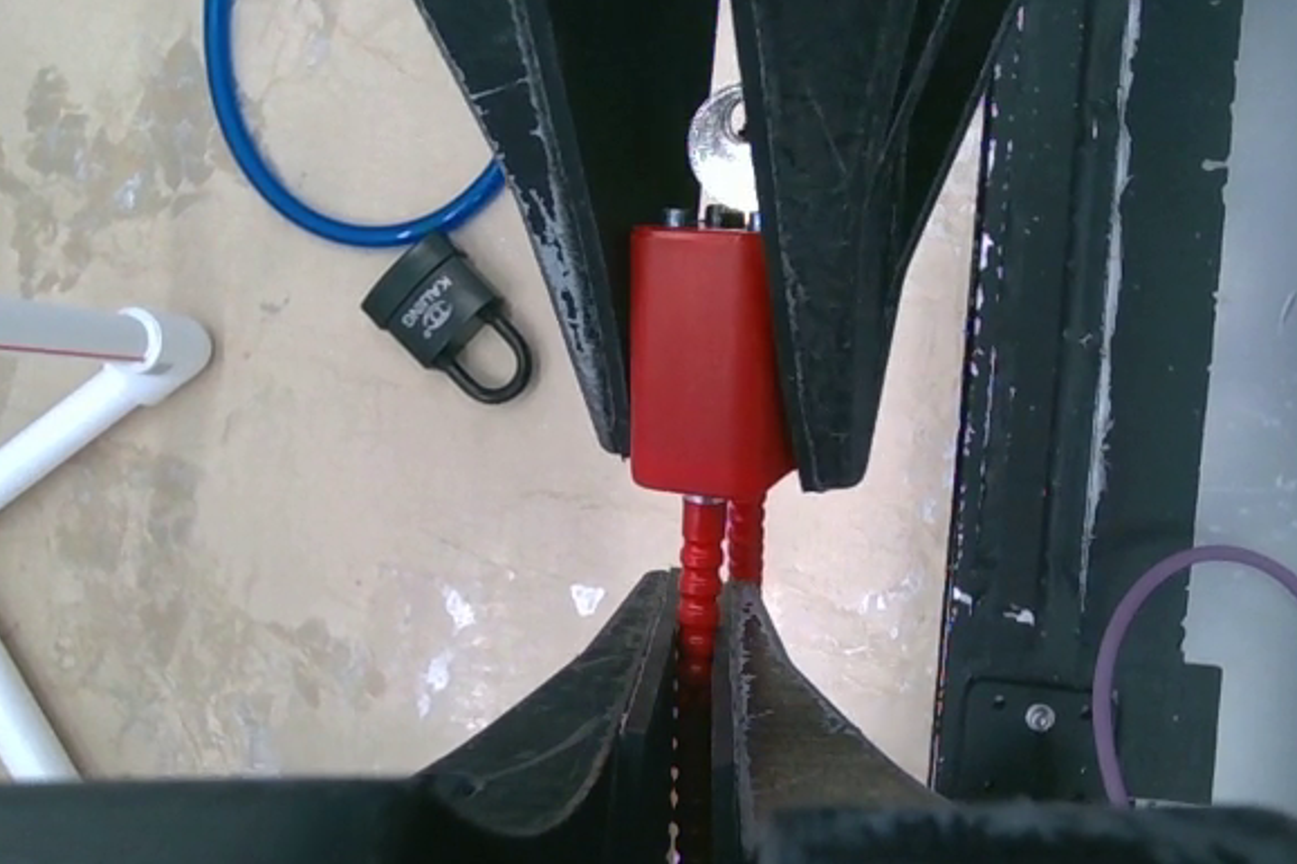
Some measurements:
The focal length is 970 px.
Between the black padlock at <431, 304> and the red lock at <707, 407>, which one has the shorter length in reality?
red lock
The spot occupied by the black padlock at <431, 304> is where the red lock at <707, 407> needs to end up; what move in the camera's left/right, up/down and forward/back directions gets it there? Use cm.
15.5 left; 6.3 up; 37.2 forward
